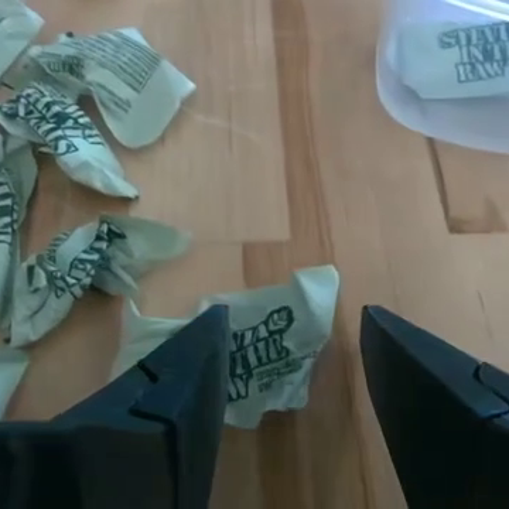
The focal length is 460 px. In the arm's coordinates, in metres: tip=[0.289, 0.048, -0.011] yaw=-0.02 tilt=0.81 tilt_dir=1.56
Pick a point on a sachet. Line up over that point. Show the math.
Sachet: at (272, 347)
Where the gripper would land: (307, 330)
Error right in the image: about -0.008 m
Error up in the image: about -0.004 m
Image right, in the arm's axes = (cos(yaw), sin(yaw)) = (cos(-0.02), sin(-0.02)) = (1.000, -0.020)
Image up, in the arm's axes = (-sin(yaw), cos(yaw)) = (0.020, 1.000)
Move = error right * image right + error up * image up = -0.008 * (1.000, -0.020) + (-0.004) * (0.020, 1.000) = (-0.008, -0.004) m
Goal = tip + move = (0.289, 0.048) + (-0.008, -0.004) = (0.281, 0.044) m
Length of the move = sqrt((-0.008)^2 + (-0.004)^2) = 0.009 m
Already lined up (within 0.02 m)? 0.009 < 0.02, so yes
